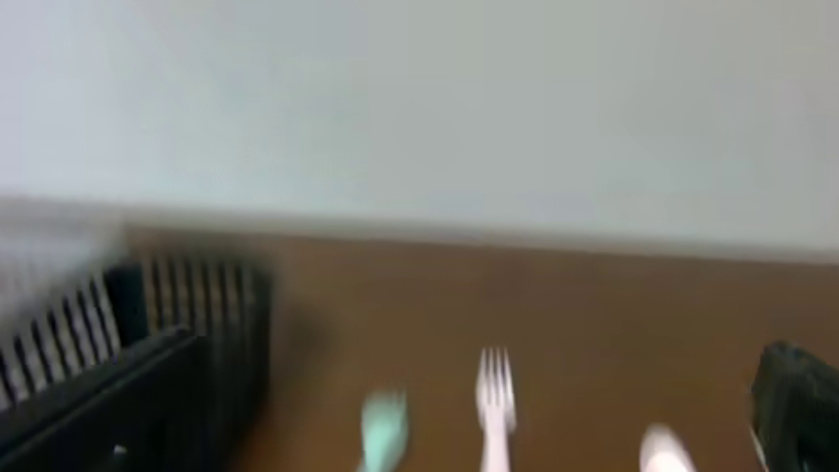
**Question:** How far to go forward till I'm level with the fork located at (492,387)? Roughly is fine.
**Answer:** 0.25 m

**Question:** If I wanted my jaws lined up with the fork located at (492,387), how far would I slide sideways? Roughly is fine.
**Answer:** Right 0.01 m

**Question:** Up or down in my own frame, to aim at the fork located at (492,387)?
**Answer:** Down

